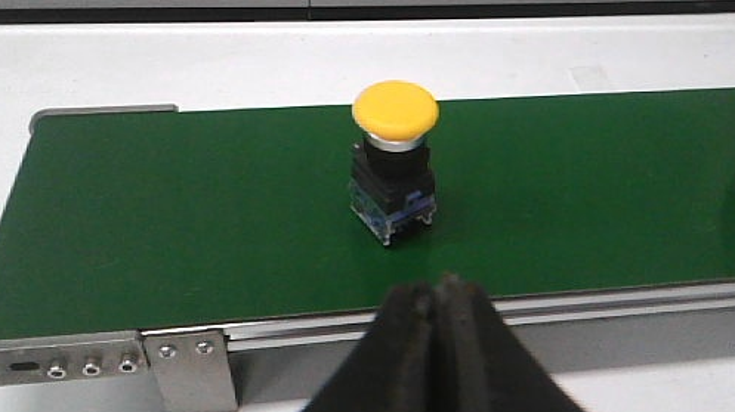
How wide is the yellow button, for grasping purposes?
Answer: ~1.5 in
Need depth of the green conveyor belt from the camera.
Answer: ~14.3 in
